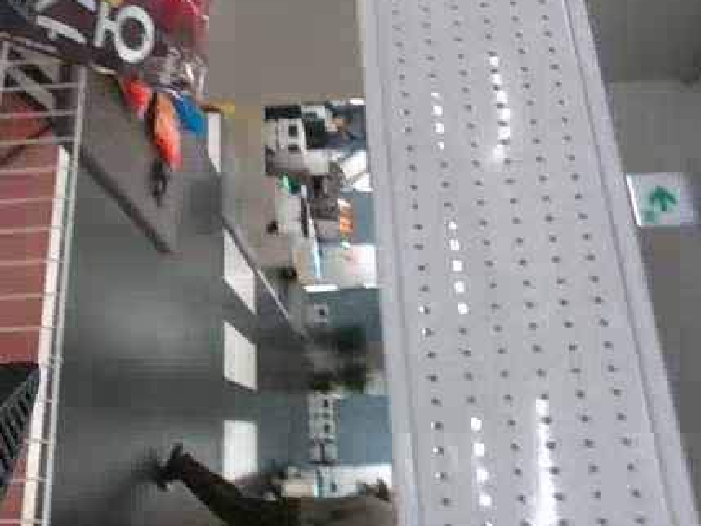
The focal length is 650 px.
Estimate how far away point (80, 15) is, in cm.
51.6
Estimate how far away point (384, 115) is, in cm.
52.3
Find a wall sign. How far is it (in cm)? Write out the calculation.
Location: (664, 201)
Opposite edges: (660, 173), (665, 228)
Size in pixels = √((665 - 660)² + (228 - 173)²) = 55 px
Real size ≈ 20.9 cm
Distance from the camera = focal length · real size / size in pixels = 650 · 20.9 / 55 = 247.0 cm
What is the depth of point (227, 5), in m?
2.142
